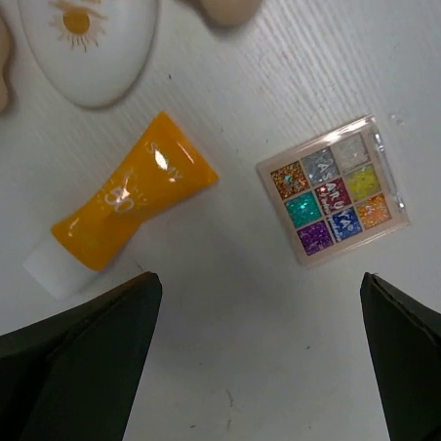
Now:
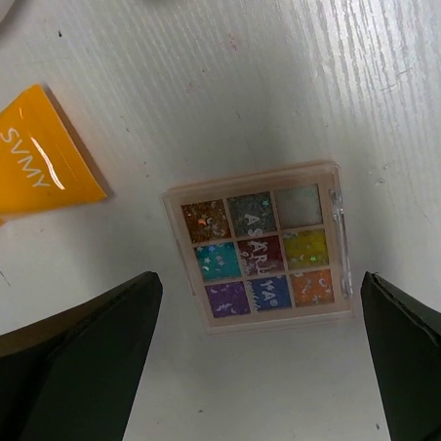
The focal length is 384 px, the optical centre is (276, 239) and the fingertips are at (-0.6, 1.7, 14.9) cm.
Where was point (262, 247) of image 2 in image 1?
[333, 188]
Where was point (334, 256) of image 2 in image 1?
[383, 182]
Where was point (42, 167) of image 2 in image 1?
[176, 165]
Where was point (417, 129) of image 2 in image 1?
[414, 78]
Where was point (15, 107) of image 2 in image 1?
[151, 128]
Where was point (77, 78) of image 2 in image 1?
[184, 104]
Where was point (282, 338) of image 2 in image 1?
[360, 259]
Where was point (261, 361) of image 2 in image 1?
[349, 284]
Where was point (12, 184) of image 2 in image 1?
[157, 182]
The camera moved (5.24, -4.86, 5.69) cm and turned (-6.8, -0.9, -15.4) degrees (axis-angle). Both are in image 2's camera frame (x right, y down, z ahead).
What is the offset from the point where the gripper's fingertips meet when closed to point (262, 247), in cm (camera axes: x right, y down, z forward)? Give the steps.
Same point in image 1: (333, 188)
Lens distortion: small
Without the rotation = (333, 188) rotated by (6.8, 0.9, 15.4) degrees = (358, 159)
Parallax in x = 358 − 262 = 96 px
Pixels from centre = 358 − 276 = 82 px
Depth = (focal length × move right − pixels from centre × move ahead) / parallax = (384 × 5.24 − 82 × 5.69) / 96 = (2012.16 − 466.58) / 96 = 1545.58 / 96 = 16.1 cm
Right of the camera = (x − centre x) × depth / focal length = (262 − 276) × 16.1 / 384 = -0.6 cm
Down from the camera = (y − centre y) × depth / focal length = (247 − 239) × 16.1 / 384 = 0.3 cm
Offset = (right, down, depth) − fingertips = (-0.6, 0.3, 16.1) − (-0.6, 1.7, 14.9) = (0.0, -1.4, 1.2) cm
Between the fingers? no
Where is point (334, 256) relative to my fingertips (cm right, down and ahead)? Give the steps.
Same point in image 1: (383, 182)
Lens distortion: small
Without the rotation = (383, 182) rotated by (6.8, 0.9, 15.4) degrees = (410, 167)
Parallax in y = 167 − 256 = -89 px
Pixels from centre = 167 − 239 = -72 px
Depth = (focal length × move down − pixels from centre × move ahead) / parallax = (384 × (-4.86) − (-72) × 5.69) / (-89) = (-1866.24 − (-409.68)) / (-89) = -1456.56 / (-89) = 16.4 cm
Right of the camera = (x − centre x) × depth / focal length = (334 − 276) × 16.4 / 384 = 2.5 cm
Down from the camera = (y − centre y) × depth / focal length = (256 − 239) × 16.4 / 384 = 0.7 cm
Offset = (right, down, depth) − fingertips = (2.5, 0.7, 16.4) − (-0.6, 1.7, 14.9) = (3.1, -1.0, 1.5) cm
Between the fingers? no
